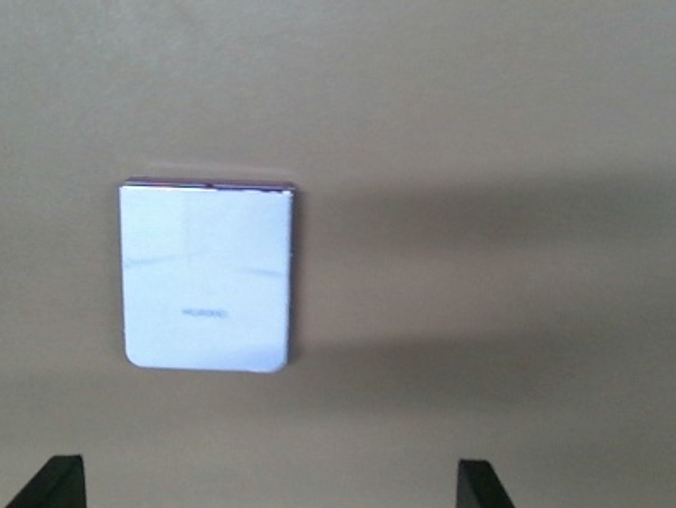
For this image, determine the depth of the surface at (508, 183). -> It's roughly 27.8 cm from the lens.
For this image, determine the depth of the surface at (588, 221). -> It's roughly 28.1 cm from the lens.
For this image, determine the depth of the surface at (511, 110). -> It's roughly 27.0 cm from the lens.
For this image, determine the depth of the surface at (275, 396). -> It's roughly 30.5 cm from the lens.
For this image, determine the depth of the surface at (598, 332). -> It's roughly 29.4 cm from the lens.
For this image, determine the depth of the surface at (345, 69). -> It's roughly 26.7 cm from the lens.
